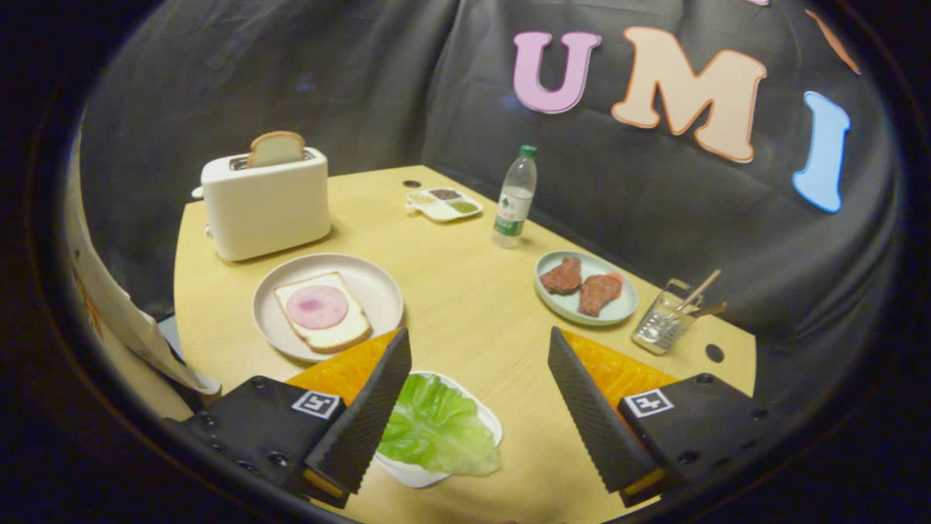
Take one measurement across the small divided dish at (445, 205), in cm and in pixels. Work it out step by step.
Actual size ≈ 18.1 cm
Opposite edges: (406, 204), (479, 204)
Apparent size = 479 - 406 = 73 px
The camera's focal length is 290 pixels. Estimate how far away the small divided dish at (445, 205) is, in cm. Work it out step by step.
Distance from the camera = focal length × actual size / apparent size = 290 × 18.1 / 73 = 71.9 cm
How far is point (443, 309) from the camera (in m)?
0.39
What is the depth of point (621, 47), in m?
0.52
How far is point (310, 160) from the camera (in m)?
0.39
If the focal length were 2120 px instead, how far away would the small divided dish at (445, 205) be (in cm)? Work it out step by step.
Distance from the camera = focal length × actual size / apparent size = 2120 × 18.1 / 73 = 525.6 cm
